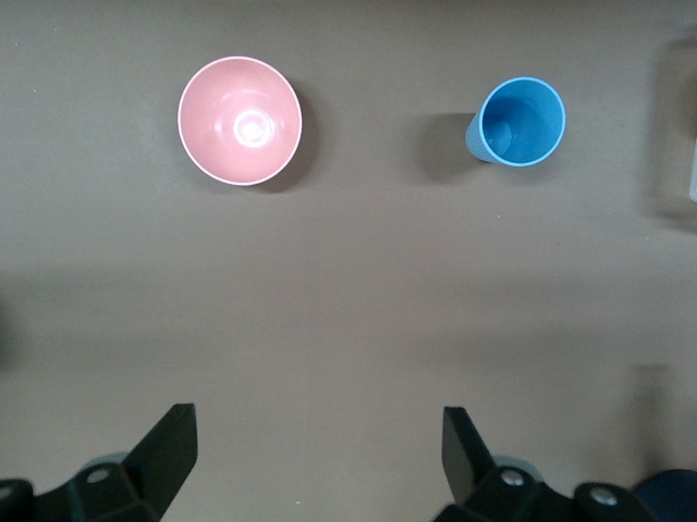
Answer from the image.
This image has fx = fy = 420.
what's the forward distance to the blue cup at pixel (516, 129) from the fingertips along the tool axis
34.2 centimeters
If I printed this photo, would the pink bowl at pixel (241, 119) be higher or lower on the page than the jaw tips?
Higher
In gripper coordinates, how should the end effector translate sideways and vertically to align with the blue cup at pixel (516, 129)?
Right: 20.5 centimeters / up: 17.5 centimeters
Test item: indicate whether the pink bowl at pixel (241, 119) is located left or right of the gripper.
Left
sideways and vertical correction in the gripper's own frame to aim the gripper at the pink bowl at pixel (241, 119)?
Left: 11.7 centimeters / up: 19.1 centimeters
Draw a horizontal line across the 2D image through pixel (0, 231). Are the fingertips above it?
No
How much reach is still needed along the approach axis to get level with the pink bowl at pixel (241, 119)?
36.4 centimeters
